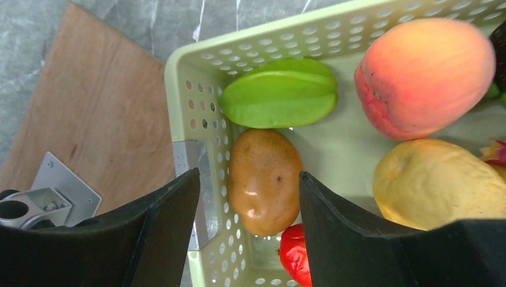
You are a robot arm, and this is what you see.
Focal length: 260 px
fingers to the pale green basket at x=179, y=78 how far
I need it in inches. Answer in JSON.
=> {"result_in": 3.5}
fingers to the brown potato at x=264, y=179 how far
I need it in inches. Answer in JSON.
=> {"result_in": 1.9}
